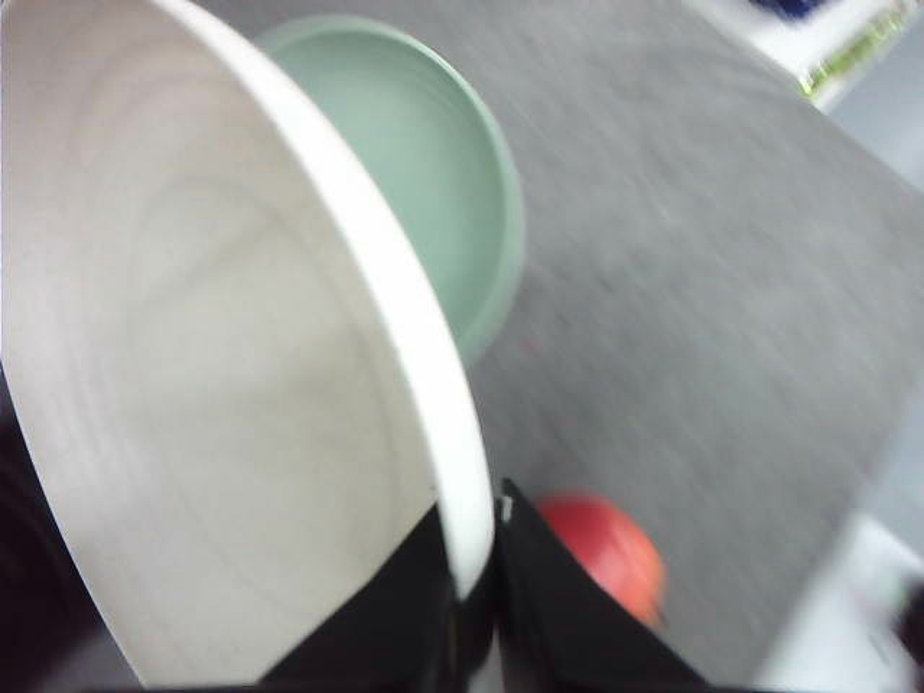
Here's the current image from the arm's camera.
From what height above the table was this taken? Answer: 38.9 cm
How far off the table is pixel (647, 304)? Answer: 0.0 cm
